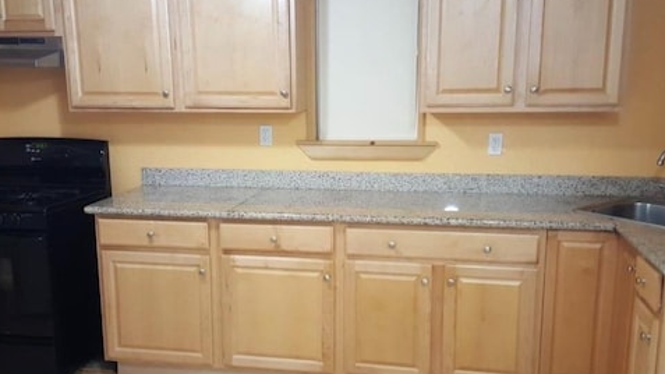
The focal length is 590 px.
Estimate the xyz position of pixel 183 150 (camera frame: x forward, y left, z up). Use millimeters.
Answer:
(3189, 807, 200)

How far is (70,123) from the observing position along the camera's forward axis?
128 inches

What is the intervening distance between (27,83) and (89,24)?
0.73 metres

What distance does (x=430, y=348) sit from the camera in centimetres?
260

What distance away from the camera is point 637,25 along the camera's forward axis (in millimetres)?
2748

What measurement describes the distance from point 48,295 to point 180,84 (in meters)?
1.15

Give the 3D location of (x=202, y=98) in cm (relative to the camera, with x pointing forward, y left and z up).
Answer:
(281, 62, 42)

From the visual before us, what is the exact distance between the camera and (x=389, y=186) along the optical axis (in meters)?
3.04

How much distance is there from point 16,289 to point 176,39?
1.38m

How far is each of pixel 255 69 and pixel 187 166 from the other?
77 centimetres

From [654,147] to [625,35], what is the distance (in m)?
0.60

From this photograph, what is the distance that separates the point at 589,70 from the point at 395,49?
91 cm

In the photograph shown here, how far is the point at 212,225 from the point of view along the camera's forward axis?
2.65m

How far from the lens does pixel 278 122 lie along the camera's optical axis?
121 inches

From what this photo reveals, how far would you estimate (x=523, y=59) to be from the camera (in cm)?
257

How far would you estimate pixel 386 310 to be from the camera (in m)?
2.60

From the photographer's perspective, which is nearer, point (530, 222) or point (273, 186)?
point (530, 222)

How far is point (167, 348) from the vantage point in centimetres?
280

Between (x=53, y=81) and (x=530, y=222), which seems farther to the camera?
(x=53, y=81)

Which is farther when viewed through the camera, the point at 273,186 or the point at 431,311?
the point at 273,186

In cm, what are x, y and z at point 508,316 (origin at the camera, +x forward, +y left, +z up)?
(251, -74, -54)
